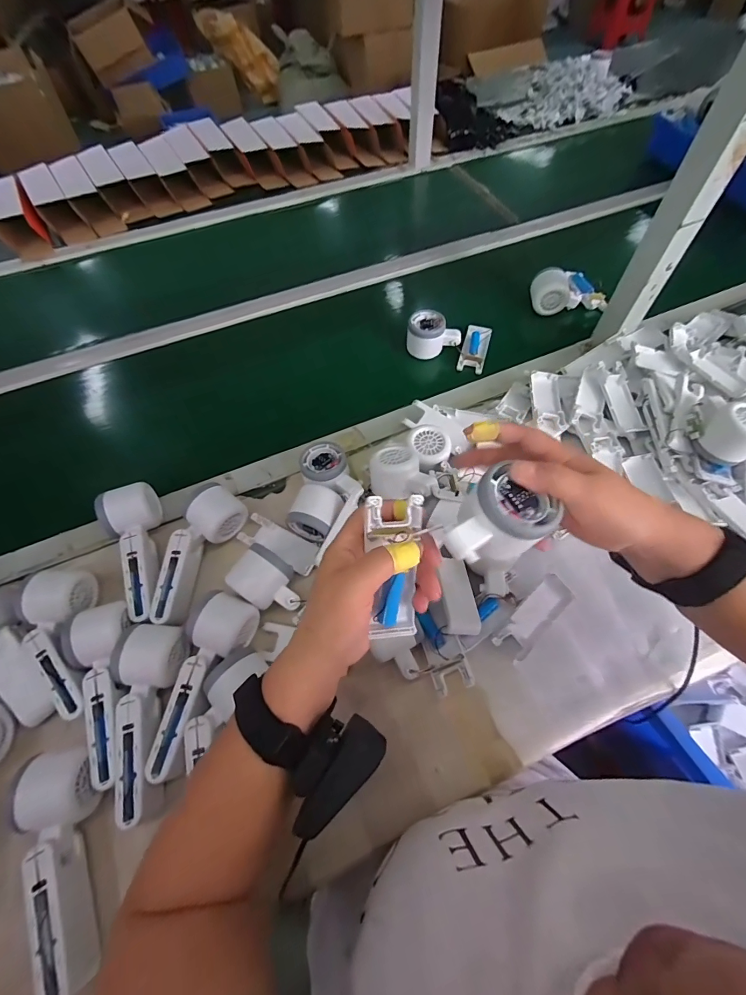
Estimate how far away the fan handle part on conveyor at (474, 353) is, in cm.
66.6
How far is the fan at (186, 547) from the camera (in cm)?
47.0
